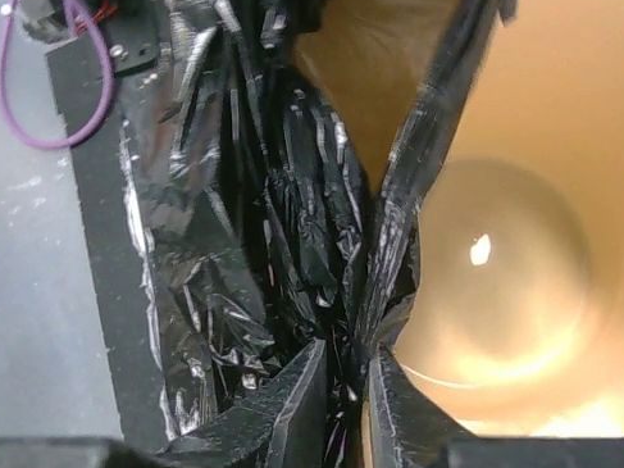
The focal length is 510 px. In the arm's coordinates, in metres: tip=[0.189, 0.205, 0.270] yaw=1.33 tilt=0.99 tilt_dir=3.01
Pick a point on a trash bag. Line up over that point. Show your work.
Trash bag: at (276, 242)
Going straight down, the gripper lands at: (346, 353)
Error right in the image ≈ -0.018 m
Error up in the image ≈ 0.031 m
Image right, in the arm's axes = (cos(yaw), sin(yaw)) = (cos(1.33), sin(1.33)) = (0.238, 0.971)
Image up, in the arm's axes = (-sin(yaw), cos(yaw)) = (-0.971, 0.238)
Move = error right × image right + error up × image up = -0.018 × (0.238, 0.971) + 0.031 × (-0.971, 0.238) = (-0.034, -0.010) m
New position = tip + move = (0.189, 0.205) + (-0.034, -0.010) = (0.155, 0.195) m
Length of the move = √((-0.034)² + (-0.010)²) = 0.035 m
Lined up before the move (within 0.02 m)? 0.035 ≥ 0.02, so no
